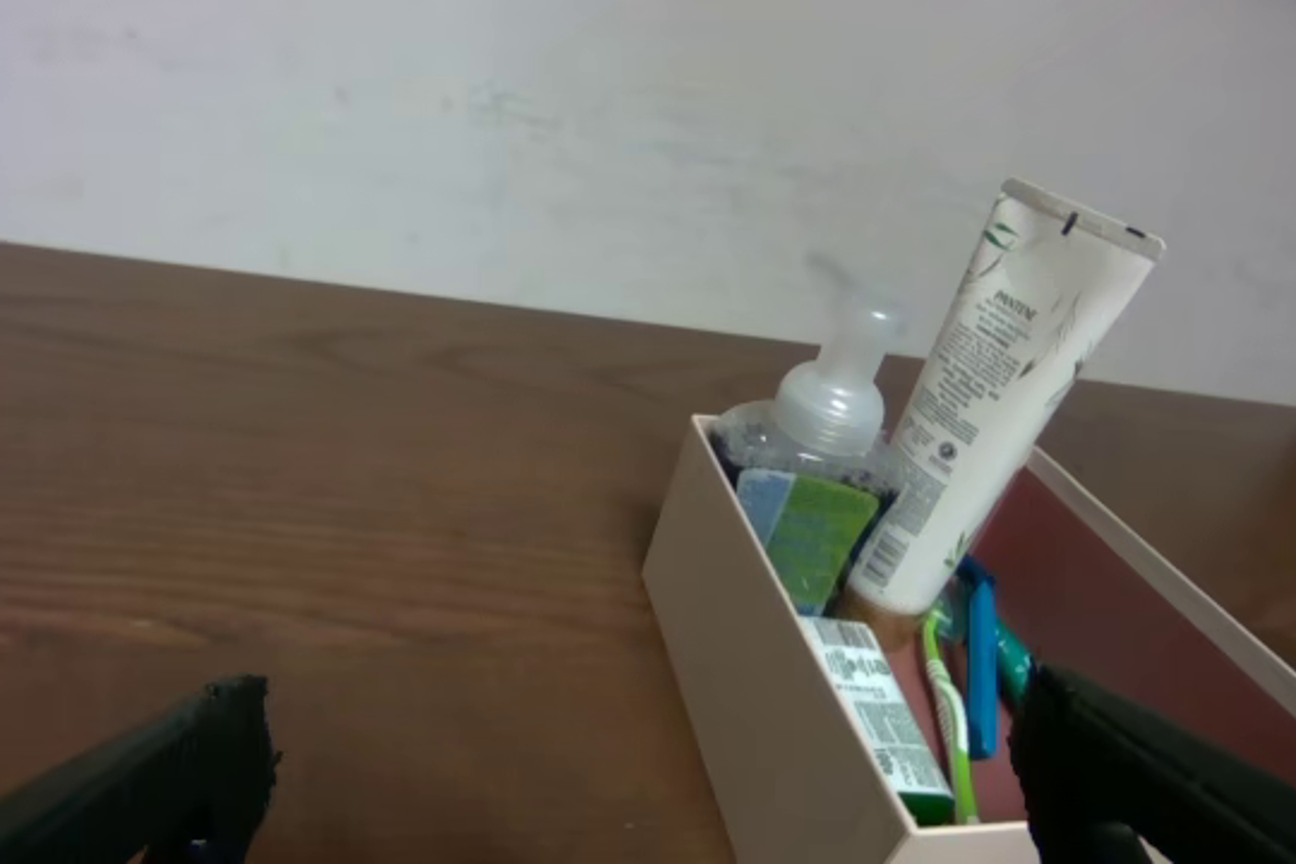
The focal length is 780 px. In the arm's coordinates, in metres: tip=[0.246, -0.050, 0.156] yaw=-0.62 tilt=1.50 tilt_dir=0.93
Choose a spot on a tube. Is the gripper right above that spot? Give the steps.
Tube: pixel (1062, 262)
Spot straight below the gripper: below the image
Gap right in the image ≈ 0.161 m
Gap up in the image ≈ 0.212 m
Image right, in the arm's axes = (cos(yaw), sin(yaw)) = (cos(-0.62), sin(-0.62)) = (0.814, -0.581)
Image up, in the arm's axes = (-sin(yaw), cos(yaw)) = (0.581, 0.814)
Move = gap right · image right + gap up · image up = 0.161 · (0.814, -0.581) + 0.212 · (0.581, 0.814) = (0.254, 0.079) m
Goal = tip + move = (0.246, -0.050) + (0.254, 0.079) = (0.500, 0.029) m
Distance to move = √(0.254² + 0.079²) = 0.266 m
Lined up (within 0.02 m)? 0.266 ≥ 0.02, so no
